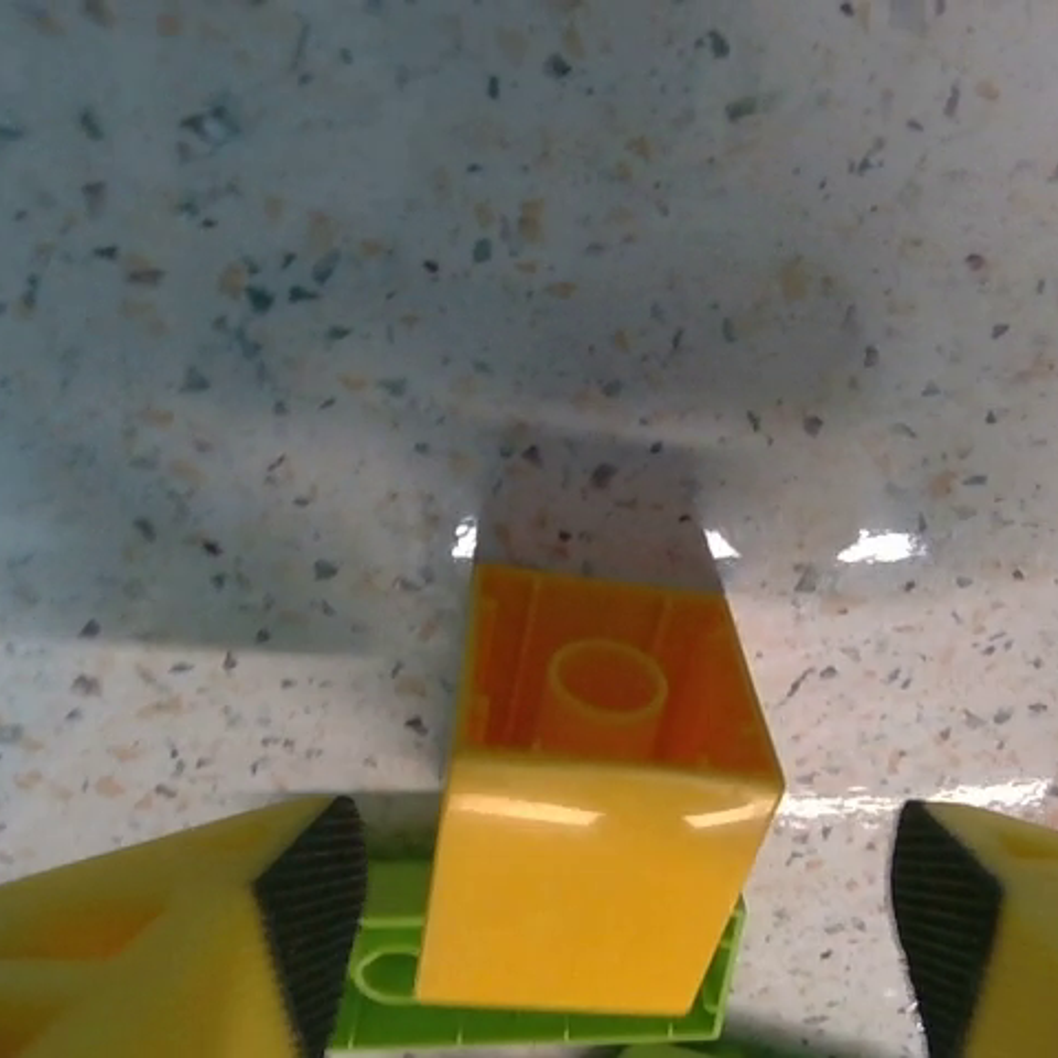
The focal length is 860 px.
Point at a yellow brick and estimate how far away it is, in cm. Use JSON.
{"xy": [598, 794], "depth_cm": 8.2}
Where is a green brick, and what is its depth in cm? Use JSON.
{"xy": [384, 975], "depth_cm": 12.4}
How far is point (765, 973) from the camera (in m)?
0.15
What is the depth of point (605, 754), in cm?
8.3
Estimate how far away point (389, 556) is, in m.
0.10
